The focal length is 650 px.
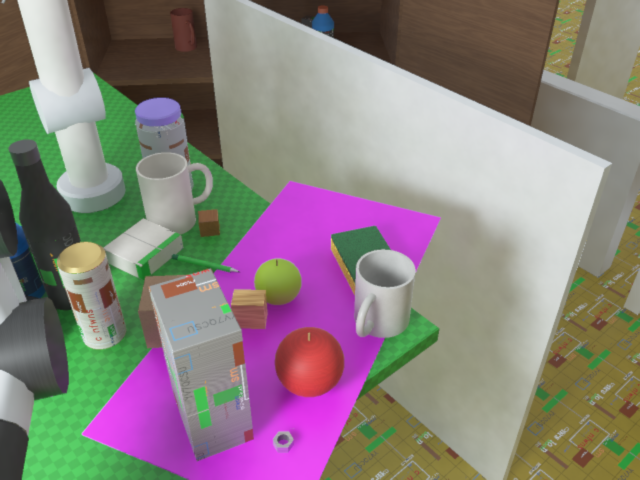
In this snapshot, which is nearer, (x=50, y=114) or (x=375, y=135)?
(x=50, y=114)

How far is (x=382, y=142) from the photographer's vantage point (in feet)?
4.121

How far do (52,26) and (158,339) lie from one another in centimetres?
42.6

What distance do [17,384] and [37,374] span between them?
0.016m

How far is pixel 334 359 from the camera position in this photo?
2.318 feet

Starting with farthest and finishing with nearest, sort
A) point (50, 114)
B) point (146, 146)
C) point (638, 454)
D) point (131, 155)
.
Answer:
1. point (638, 454)
2. point (131, 155)
3. point (146, 146)
4. point (50, 114)

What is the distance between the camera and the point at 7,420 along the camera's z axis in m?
0.507

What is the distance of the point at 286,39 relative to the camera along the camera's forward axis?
4.448 ft

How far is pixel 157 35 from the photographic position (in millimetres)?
2082

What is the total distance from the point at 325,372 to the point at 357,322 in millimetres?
83

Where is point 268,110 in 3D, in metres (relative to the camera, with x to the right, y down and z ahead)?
(-0.121, -0.305, 1.527)

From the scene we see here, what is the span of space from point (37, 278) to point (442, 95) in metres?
0.688

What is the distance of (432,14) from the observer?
1.714 m

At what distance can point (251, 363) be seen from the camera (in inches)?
30.65

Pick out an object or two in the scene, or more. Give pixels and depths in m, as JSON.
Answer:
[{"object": "nut", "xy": [283, 437], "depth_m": 0.695}]

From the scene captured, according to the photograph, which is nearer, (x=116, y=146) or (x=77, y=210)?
(x=77, y=210)

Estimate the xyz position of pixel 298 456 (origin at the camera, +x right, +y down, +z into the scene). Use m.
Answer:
(-0.023, 0.228, 0.681)

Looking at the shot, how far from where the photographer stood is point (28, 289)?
84.8 cm
